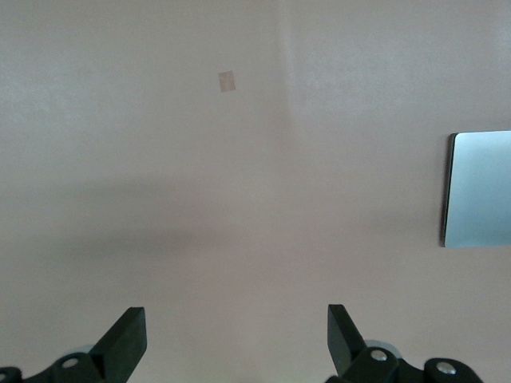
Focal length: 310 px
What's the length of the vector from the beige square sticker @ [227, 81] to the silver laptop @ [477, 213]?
50.4 centimetres.

